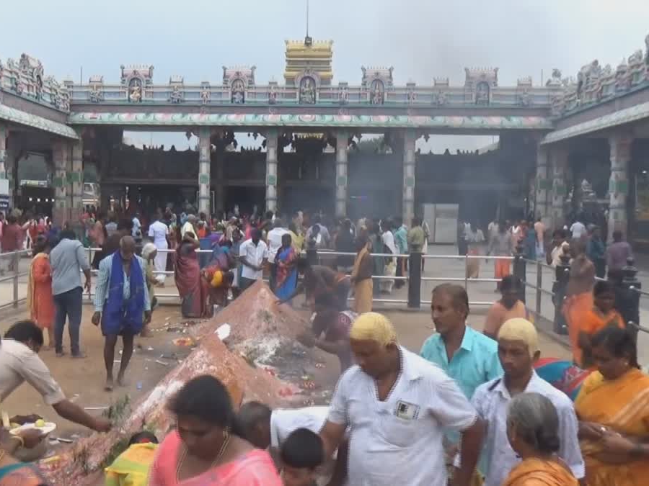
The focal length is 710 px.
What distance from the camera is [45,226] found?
62.3 feet

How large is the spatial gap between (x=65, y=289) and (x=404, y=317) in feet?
17.1

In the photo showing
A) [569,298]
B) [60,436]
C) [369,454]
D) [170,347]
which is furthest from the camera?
[170,347]

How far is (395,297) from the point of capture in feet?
41.9

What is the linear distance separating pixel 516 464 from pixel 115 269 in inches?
178

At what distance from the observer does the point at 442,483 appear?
2741mm

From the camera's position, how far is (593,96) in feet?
69.7

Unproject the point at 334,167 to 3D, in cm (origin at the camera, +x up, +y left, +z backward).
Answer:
(316, -40, -2966)

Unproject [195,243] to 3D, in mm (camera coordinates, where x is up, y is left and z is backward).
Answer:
(0, 1880, -10202)

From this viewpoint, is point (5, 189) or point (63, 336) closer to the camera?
point (63, 336)

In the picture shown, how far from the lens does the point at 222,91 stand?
1013 inches

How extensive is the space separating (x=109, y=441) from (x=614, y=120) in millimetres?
17697

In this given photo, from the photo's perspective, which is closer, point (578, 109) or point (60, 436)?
point (60, 436)

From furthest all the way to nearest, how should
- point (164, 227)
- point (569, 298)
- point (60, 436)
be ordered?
point (164, 227) > point (569, 298) > point (60, 436)

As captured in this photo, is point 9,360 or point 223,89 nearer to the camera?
point 9,360

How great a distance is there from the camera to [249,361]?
6558 mm

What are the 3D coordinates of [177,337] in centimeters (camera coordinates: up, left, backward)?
(-123, 192, -914)

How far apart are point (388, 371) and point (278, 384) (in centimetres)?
354

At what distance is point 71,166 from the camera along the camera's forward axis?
86.4ft

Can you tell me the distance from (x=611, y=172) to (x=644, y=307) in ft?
33.1

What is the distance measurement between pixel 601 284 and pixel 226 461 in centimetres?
393

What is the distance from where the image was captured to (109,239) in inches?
314

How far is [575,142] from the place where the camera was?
25.2 m
